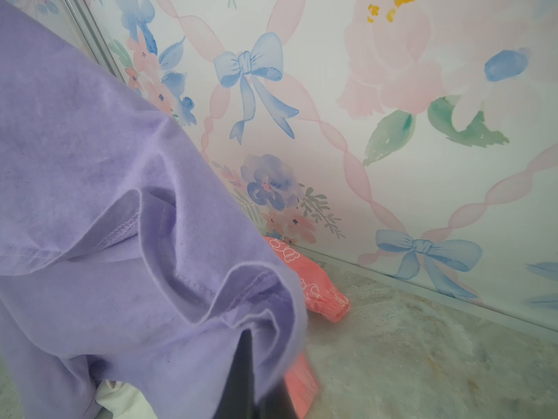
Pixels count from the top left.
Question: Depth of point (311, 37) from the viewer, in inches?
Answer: Approximately 12.7 inches

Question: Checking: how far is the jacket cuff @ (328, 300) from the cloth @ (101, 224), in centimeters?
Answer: Approximately 37.5 centimeters

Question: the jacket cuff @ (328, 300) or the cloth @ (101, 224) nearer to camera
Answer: The cloth

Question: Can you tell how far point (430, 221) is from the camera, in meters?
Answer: Approximately 0.393 meters

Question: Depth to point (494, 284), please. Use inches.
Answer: Approximately 15.8 inches

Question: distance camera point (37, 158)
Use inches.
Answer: Approximately 4.7 inches

